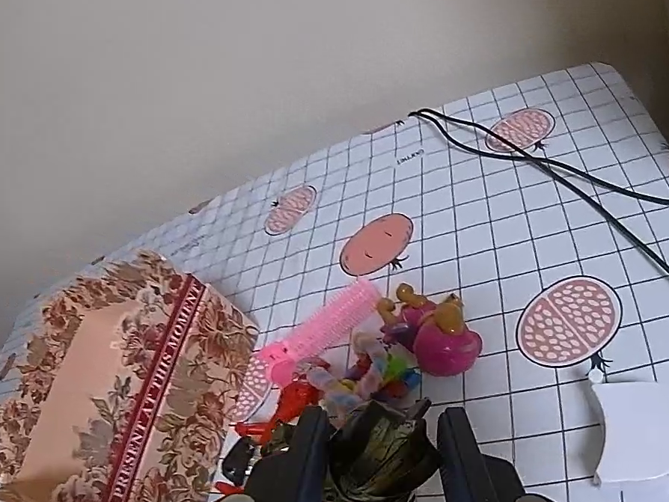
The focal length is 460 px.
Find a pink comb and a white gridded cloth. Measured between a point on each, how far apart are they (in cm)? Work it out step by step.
Pink comb: at (322, 332), depth ≈ 33.8 cm
White gridded cloth: at (520, 235), depth ≈ 32.9 cm
Difference in the image plane ≈ 16.4 cm
Depth difference = 33.8 - 32.9 = 0.9 cm
Total distance = √(difference in the image plane² + depth difference²) = √(16.4² + 0.9²) = 16.4 cm
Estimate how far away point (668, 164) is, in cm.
29.6
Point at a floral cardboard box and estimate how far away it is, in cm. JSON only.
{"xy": [123, 392], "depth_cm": 27.3}
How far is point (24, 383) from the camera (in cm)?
36.7
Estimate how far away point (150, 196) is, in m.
0.67
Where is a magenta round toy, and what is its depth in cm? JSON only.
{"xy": [445, 343], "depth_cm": 26.4}
